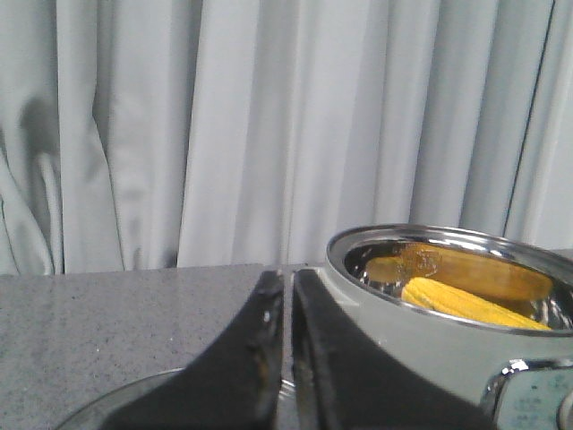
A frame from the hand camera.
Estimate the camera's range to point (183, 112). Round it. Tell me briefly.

Along the camera's viewing axis, point (183, 112) is 64cm out.

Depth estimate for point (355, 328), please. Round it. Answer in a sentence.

The distance from the camera to point (355, 328) comes out to 8cm.

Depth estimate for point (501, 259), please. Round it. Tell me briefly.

The range from the camera to point (501, 259) is 47cm.

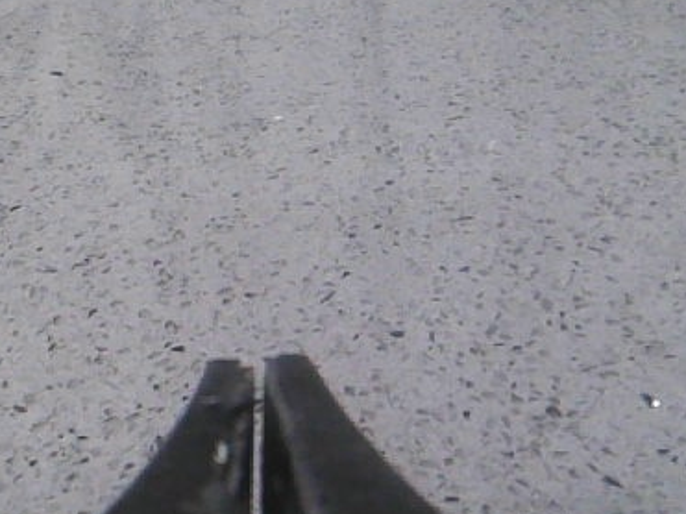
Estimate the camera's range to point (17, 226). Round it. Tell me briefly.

Along the camera's viewing axis, point (17, 226) is 23cm out.

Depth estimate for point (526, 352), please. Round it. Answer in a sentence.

The distance from the camera to point (526, 352) comes out to 19cm.

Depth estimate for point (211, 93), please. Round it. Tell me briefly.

The range from the camera to point (211, 93) is 29cm.

